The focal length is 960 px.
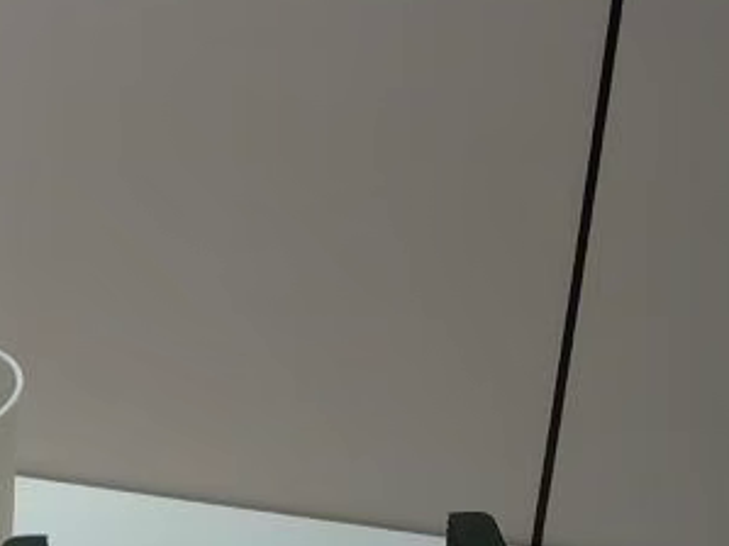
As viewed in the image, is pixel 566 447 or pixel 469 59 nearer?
pixel 469 59

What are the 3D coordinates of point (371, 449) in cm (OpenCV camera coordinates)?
(0.2, 8.1, 44.4)

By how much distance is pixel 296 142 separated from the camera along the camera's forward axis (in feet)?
1.298

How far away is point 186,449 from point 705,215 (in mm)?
248

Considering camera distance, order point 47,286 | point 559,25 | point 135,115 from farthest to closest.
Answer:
1. point 47,286
2. point 135,115
3. point 559,25

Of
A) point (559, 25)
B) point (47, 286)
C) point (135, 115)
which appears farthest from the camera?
point (47, 286)

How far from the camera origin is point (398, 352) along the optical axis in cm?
42.5

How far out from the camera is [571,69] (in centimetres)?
37.5

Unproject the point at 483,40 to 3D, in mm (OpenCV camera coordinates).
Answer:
(44, -88, 374)

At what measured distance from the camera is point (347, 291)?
417mm

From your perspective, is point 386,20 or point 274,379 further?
point 274,379

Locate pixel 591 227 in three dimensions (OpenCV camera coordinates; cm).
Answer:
(8.8, -1.8, 39.6)

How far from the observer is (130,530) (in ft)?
1.427

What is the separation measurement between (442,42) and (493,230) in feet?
0.257

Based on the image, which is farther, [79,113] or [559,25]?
[79,113]

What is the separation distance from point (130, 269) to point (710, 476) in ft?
0.871

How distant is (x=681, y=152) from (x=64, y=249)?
0.853 ft

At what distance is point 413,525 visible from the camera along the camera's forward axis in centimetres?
45.6

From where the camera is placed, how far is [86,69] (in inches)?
15.46

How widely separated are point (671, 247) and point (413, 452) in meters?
0.141

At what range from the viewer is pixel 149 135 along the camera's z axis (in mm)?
401

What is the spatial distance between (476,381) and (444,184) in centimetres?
9.0

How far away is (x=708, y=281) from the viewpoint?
0.399 meters
